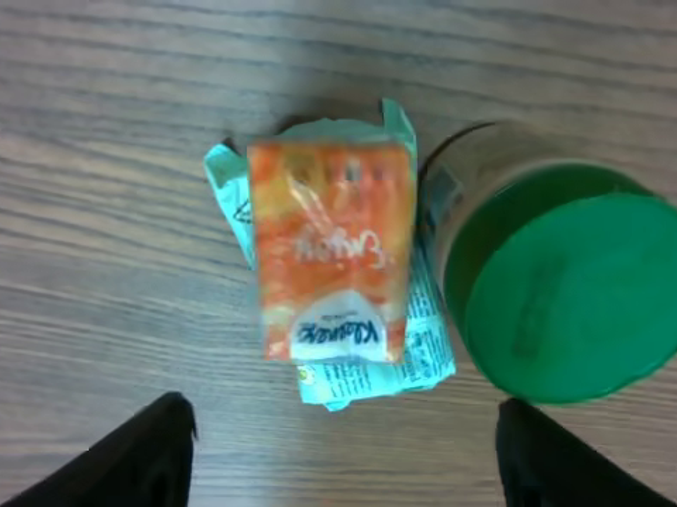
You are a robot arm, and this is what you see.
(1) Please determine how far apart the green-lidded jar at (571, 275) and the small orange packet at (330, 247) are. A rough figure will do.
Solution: 7 centimeters
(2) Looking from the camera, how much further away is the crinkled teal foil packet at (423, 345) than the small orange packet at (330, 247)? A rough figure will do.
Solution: 5 centimeters
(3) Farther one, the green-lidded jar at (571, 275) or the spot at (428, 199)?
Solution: the spot at (428, 199)
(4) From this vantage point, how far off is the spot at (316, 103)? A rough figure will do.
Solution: 17 centimeters
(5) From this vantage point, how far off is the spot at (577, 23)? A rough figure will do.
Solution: 16 centimeters
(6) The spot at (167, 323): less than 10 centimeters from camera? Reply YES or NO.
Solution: NO
